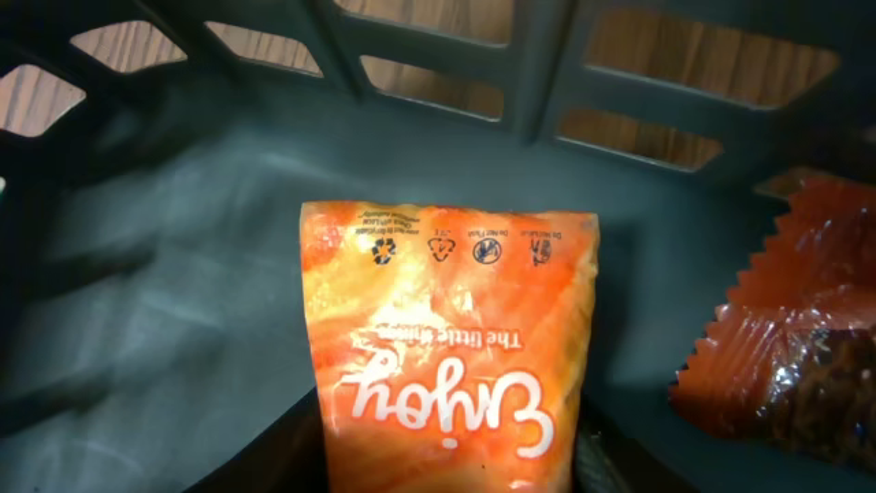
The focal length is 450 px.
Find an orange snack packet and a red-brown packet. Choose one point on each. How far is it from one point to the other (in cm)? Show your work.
Orange snack packet: at (452, 344), depth ≈ 6.8 cm
Red-brown packet: at (801, 344), depth ≈ 7.9 cm
Offset in the image plane ≈ 6.3 cm
Depth offset = 7.9 - 6.8 = 1.1 cm
Distance = √(offset in the image plane² + depth offset²) = √(6.3² + 1.1²) = 6.4 cm
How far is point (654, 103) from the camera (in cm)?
6.5
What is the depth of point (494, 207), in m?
0.100
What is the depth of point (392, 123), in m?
0.102
